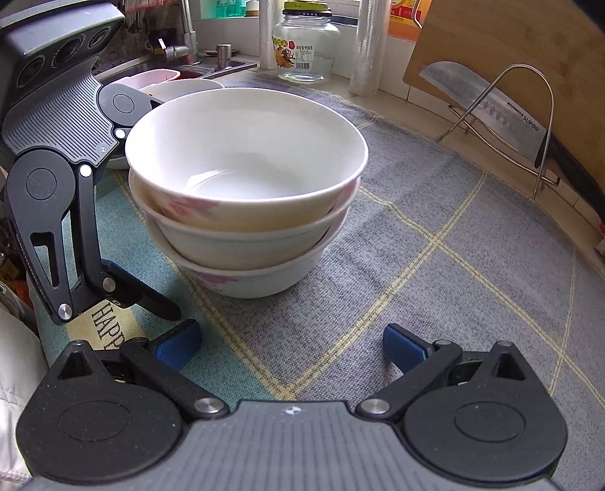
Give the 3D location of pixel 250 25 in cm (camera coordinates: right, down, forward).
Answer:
(-10.5, -57.1, 50.7)

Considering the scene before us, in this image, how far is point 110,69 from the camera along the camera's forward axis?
67.0 centimetres

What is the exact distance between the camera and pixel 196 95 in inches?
5.25

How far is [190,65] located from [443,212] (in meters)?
0.657

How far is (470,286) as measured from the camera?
6.81 inches

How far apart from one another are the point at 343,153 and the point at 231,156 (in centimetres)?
7.0

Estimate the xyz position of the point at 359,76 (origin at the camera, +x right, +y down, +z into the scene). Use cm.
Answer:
(10.5, -28.4, 36.4)

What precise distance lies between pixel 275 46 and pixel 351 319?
1.505ft

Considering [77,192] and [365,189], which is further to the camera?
[365,189]

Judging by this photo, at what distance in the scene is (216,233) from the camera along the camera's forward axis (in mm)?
92

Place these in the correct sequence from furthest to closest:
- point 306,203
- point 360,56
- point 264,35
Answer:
point 264,35 > point 360,56 > point 306,203

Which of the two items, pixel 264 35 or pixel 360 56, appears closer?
pixel 360 56

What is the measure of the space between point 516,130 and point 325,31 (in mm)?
323

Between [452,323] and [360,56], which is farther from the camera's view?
[360,56]

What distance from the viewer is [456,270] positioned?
18.1 cm

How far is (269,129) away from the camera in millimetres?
158

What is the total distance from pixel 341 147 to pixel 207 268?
0.286 feet

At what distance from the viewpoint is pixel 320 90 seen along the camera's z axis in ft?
1.293

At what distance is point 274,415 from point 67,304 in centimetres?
10.2

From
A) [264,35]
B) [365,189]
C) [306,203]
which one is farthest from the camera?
[264,35]

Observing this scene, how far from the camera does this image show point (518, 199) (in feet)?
0.789

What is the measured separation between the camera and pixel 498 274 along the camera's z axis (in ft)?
0.587

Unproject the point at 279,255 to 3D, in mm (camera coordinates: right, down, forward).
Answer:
(-5, -1, 112)
